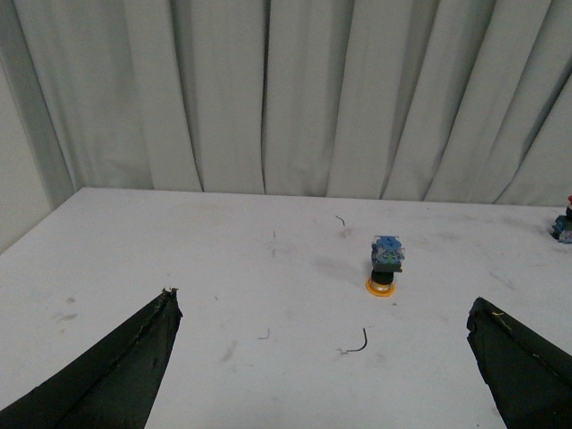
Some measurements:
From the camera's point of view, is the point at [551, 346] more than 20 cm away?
No.
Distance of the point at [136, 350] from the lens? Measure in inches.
Somewhere near 3.0 in.
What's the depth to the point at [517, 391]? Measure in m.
0.081 m from the camera.
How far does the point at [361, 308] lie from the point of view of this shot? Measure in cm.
Maybe 45.5 cm.
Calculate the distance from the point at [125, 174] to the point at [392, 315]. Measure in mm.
Looks like 547 mm.
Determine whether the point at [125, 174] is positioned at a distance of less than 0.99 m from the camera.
Yes.
